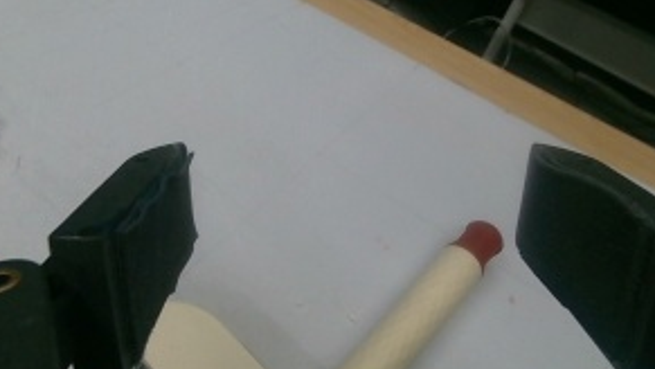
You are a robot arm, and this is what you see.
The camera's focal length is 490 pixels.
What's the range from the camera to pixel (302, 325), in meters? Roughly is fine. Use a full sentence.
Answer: Seen from the camera, pixel (302, 325) lies at a depth of 0.23 m.
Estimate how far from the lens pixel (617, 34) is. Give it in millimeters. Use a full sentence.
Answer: Pixel (617, 34) has a depth from the camera of 1412 mm.
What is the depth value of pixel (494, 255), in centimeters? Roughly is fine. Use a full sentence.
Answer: Along the camera's viewing axis, pixel (494, 255) is 26 cm out.
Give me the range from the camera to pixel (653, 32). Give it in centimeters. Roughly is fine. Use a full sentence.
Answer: From where the picture was taken, pixel (653, 32) is about 136 cm away.
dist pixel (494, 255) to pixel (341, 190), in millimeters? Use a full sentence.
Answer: As the crow flies, pixel (494, 255) to pixel (341, 190) is 90 mm.
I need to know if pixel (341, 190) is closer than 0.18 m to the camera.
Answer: no
